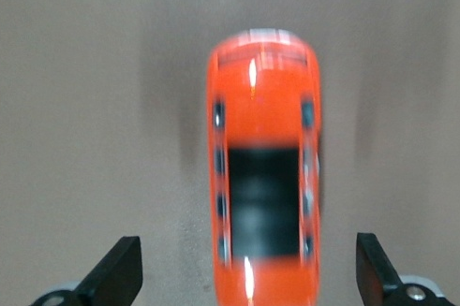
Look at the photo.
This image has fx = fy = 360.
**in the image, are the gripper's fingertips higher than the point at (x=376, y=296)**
Yes.

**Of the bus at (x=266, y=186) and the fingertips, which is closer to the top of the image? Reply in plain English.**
The bus at (x=266, y=186) is closer to the top edge than the fingertips.

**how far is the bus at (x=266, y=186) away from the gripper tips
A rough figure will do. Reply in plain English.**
The gap is 33 millimetres.

